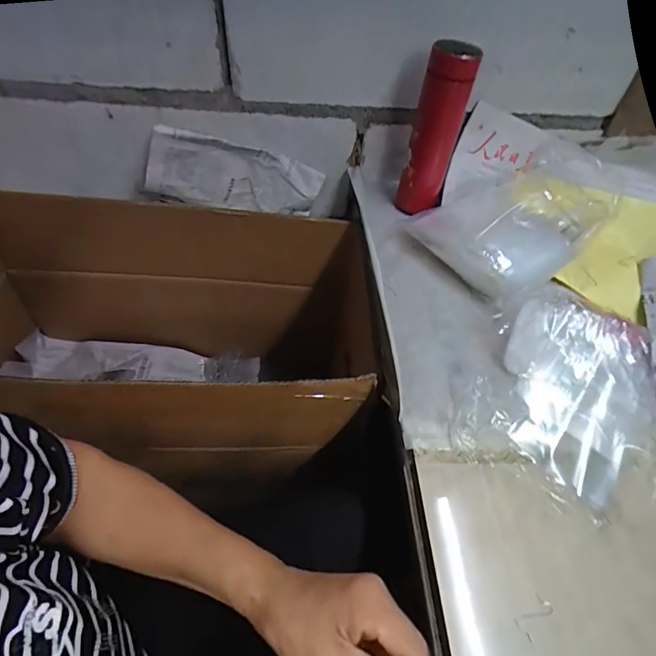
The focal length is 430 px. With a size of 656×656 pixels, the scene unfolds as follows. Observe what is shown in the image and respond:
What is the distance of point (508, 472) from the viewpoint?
0.423 meters

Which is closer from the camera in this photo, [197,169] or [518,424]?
[518,424]

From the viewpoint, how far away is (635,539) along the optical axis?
1.288 ft

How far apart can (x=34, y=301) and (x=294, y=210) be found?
1.622 ft

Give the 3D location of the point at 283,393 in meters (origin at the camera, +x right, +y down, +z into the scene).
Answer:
(-0.052, 0.075, 0.497)

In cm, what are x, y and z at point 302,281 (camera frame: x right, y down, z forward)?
(-4.8, -8.8, 81.5)

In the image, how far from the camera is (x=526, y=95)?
709mm

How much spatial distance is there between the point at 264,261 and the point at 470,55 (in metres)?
0.429

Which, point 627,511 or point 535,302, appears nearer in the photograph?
point 627,511

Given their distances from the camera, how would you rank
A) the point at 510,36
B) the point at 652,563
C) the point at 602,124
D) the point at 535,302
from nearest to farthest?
1. the point at 652,563
2. the point at 535,302
3. the point at 510,36
4. the point at 602,124

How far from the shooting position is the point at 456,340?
1.721 feet

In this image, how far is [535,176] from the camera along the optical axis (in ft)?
2.198

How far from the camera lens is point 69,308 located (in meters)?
0.798

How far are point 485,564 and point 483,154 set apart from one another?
638 millimetres

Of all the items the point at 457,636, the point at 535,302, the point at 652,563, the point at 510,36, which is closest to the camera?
the point at 457,636

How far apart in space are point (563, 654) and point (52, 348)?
935 mm

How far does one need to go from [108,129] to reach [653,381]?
785 millimetres

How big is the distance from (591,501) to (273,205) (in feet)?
2.075

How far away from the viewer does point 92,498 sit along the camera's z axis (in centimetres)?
35.0

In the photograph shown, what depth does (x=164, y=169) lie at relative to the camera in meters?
0.663

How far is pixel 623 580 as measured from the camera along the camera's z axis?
36.8 centimetres

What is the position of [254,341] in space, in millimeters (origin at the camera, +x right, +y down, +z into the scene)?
(-162, 29, 944)

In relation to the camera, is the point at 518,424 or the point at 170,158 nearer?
the point at 518,424
